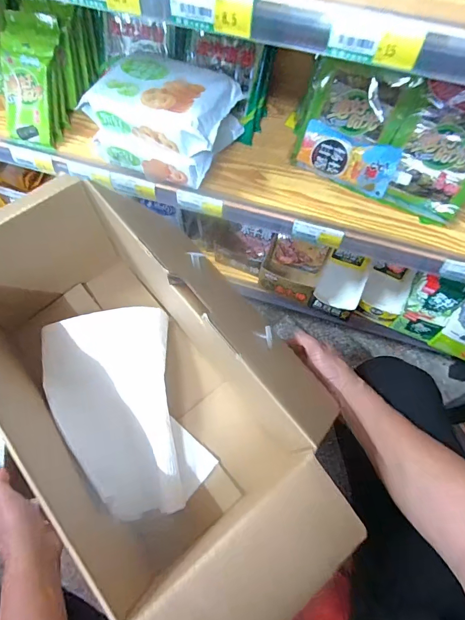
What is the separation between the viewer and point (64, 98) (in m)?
0.66

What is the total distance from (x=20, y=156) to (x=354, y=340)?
30.83 inches

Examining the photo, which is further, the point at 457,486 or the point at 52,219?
the point at 52,219

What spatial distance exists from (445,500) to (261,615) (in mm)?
181

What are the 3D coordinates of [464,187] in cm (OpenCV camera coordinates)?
(33.8, -17.9, 56.3)

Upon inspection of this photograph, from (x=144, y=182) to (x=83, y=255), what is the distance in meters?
0.18

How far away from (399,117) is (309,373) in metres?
0.38

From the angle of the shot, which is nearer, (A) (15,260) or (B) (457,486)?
(B) (457,486)

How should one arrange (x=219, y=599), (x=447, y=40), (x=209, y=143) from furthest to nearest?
(x=209, y=143) > (x=447, y=40) > (x=219, y=599)

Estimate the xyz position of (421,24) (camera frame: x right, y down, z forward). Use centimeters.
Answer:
(15.9, -24.0, 32.4)

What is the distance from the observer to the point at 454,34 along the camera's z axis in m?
0.32

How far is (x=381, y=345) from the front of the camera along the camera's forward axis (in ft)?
2.99

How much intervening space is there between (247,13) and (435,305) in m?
0.57

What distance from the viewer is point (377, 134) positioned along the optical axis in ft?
1.87

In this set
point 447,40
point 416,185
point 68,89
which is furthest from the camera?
point 68,89

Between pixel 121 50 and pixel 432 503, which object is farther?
pixel 121 50

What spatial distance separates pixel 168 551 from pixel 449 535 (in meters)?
0.27

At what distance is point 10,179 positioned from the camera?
0.89 meters

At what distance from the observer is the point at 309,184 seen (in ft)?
2.06

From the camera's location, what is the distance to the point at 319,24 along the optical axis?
1.138 ft

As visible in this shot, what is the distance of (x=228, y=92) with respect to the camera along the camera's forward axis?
567 millimetres

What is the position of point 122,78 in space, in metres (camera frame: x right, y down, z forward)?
(-0.157, -0.331, 0.553)

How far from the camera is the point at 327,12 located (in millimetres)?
340
